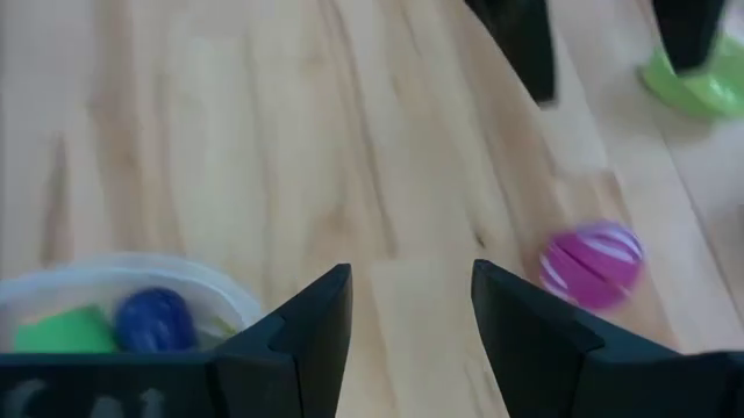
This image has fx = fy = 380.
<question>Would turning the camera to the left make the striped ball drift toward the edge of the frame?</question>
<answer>yes</answer>
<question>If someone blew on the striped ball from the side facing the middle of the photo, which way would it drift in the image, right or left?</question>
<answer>right</answer>
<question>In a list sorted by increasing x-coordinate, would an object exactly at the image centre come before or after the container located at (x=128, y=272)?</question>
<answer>after</answer>
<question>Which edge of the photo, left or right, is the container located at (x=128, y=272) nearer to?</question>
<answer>left</answer>
